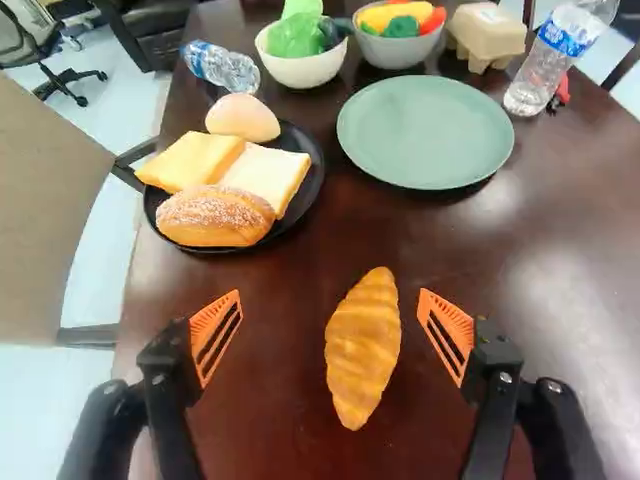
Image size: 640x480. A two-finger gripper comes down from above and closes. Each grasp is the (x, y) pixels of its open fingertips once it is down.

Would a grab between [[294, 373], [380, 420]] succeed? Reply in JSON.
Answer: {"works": false, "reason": "off_balance"}

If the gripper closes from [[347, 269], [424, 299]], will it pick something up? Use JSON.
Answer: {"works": false, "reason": "slips"}

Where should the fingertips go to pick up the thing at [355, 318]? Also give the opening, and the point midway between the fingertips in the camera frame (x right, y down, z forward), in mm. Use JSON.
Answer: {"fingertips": [[322, 314], [407, 360]], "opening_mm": 90, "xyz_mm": [33, 85, 230]}

